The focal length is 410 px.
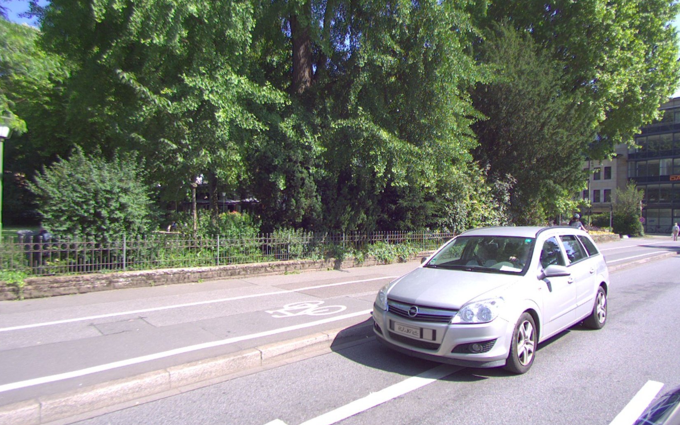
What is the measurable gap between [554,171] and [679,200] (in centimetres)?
4993

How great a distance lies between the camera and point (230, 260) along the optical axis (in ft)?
32.0

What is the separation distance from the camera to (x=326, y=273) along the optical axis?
10.4 metres

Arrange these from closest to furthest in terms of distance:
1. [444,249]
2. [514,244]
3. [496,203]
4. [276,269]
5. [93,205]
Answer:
1. [444,249]
2. [514,244]
3. [93,205]
4. [276,269]
5. [496,203]

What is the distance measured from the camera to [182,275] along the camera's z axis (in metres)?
8.47

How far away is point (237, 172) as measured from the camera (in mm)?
12317

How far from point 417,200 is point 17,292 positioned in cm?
1229

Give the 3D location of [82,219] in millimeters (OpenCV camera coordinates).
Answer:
(-5012, 131, 7723)

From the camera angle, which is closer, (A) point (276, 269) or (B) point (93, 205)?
(B) point (93, 205)

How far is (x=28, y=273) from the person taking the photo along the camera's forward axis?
24.6ft

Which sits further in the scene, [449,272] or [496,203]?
[496,203]

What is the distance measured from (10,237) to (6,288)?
181 centimetres

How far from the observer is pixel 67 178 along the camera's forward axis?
25.6 feet

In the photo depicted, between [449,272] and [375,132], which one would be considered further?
[375,132]

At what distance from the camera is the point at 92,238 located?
7.73 m

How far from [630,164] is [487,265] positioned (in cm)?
6898

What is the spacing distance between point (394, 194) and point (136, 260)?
10.7 m

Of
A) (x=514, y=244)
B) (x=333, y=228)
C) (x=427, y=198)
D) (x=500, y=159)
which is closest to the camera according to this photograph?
(x=514, y=244)

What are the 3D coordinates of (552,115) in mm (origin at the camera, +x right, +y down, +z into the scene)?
(10144, -4477, 19998)

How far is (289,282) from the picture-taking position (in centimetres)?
888

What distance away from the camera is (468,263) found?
5.36 meters

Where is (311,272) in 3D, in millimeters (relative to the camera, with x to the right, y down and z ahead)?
(-752, 1503, 10558)

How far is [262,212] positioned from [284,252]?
221 cm
